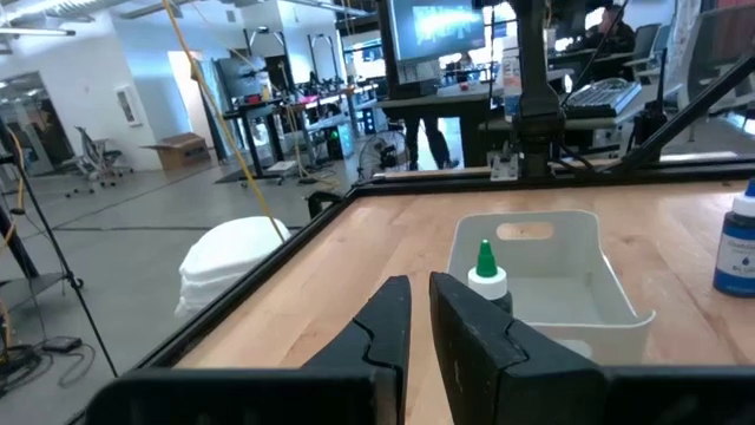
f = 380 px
**To center the gripper's aim on the white cap near x=491, y=287, which vertical direction in the camera picture?**
Down

**How far are you from the blue-tipped bottle near x=735, y=263? Measure from the fingertips. A rough figure will do.**
About 40 centimetres

**How far should you strafe to line up with the white cap near x=491, y=287? A rough figure will do.**
Right 7 centimetres

